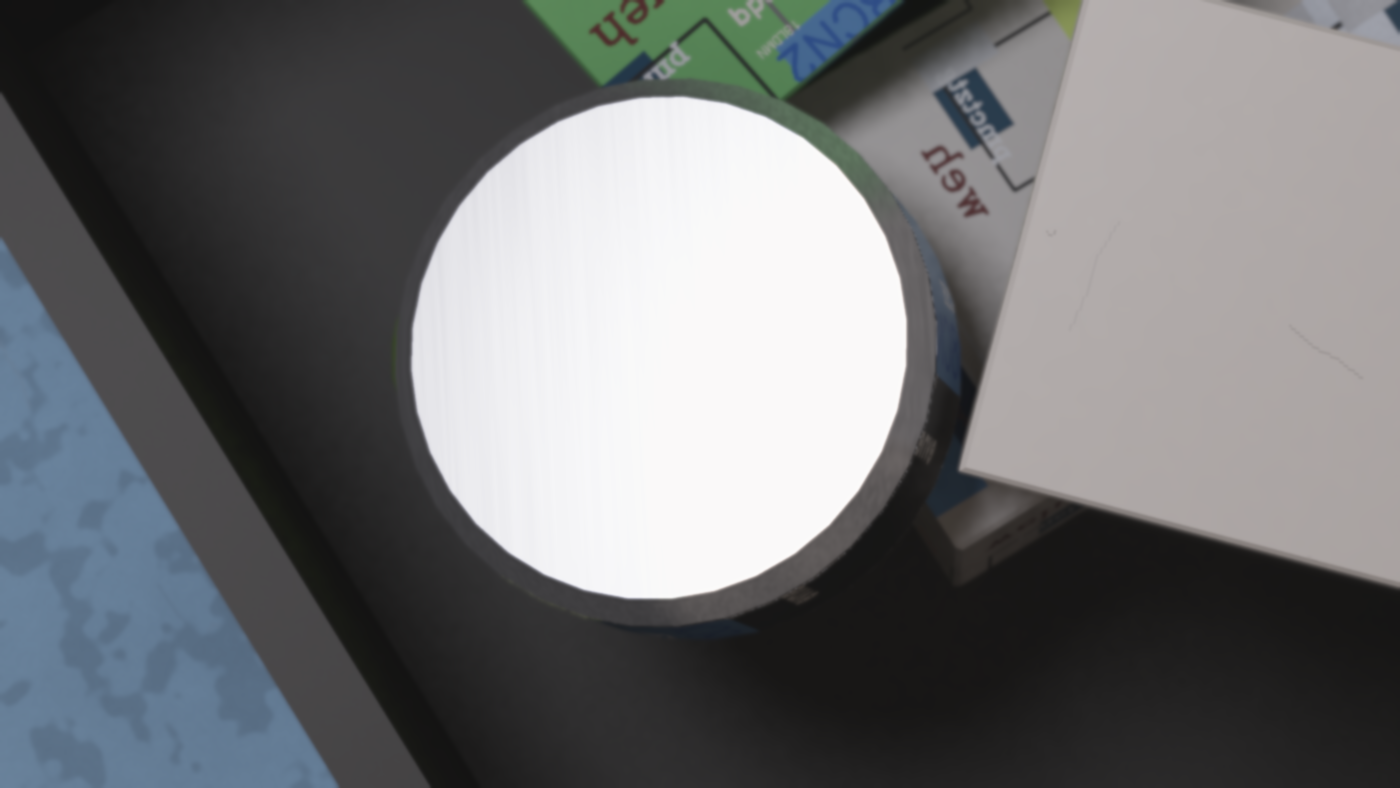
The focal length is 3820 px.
- Determine whether the point at (x=610, y=699) is located at a distance greater than 29 cm from the camera.
A: Yes
B: No
- A: Yes
- The point at (x=367, y=286) is further than the point at (x=807, y=62) by how much?
A: 12.2 cm
B: 26.6 cm
- A: 12.2 cm
- quick q: the point at (x=339, y=172) farther from cam than the point at (x=1269, y=212)?
A: Yes
B: No
- A: Yes
- What's the as-the-crow-flies distance from the point at (x=599, y=322) to the point at (x=339, y=172)?
A: 7.2 cm
B: 25.8 cm
C: 16.8 cm
D: 11.0 cm
- C: 16.8 cm
- I want to know how far the point at (x=367, y=286) is from the point at (x=610, y=699).
A: 13.5 cm
B: 28.6 cm
C: 9.2 cm
D: 19.6 cm
- C: 9.2 cm
- distance from the point at (x=807, y=62) to the point at (x=1269, y=212)?
A: 4.8 cm
B: 10.2 cm
- B: 10.2 cm
- Need depth of the point at (x=1147, y=318) from the camera.
A: 54.1 cm
B: 30.5 cm
- A: 54.1 cm
- Depth estimate for the point at (x=599, y=322), please.
A: 39.5 cm
B: 86.2 cm
C: 127.2 cm
D: 58.3 cm
- D: 58.3 cm
